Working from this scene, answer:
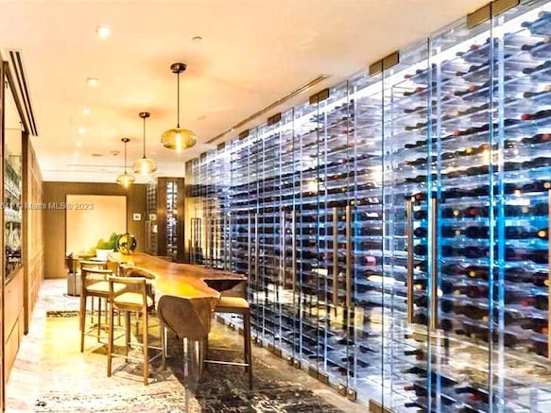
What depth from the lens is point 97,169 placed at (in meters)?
11.2

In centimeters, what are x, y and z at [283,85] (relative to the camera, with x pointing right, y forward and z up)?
(7, 449, 107)

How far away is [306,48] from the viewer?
354 cm

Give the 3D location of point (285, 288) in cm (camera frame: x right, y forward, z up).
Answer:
(11, 547, -88)

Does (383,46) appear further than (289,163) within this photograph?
No

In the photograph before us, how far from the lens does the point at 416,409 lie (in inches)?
138

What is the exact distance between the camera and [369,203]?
4032 mm

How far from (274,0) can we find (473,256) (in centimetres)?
185

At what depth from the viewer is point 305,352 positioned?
5.00 metres

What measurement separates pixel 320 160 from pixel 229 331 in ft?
9.64

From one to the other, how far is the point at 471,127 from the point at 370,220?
120 cm

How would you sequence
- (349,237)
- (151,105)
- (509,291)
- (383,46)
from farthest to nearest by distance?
(151,105) → (349,237) → (383,46) → (509,291)

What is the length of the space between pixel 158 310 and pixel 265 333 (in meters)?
2.90

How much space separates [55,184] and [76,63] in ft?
32.0

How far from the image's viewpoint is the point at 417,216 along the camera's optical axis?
343cm

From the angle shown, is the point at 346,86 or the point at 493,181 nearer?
the point at 493,181

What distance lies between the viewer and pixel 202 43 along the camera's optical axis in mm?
3436

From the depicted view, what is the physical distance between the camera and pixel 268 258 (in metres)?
5.96

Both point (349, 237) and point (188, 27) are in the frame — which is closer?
point (188, 27)

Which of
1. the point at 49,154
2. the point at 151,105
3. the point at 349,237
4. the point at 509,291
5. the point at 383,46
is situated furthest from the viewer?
the point at 49,154

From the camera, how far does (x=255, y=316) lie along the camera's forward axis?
630 cm

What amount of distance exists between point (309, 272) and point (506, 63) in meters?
2.75

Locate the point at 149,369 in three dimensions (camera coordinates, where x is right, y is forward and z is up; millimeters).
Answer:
(-1169, 4727, -1512)
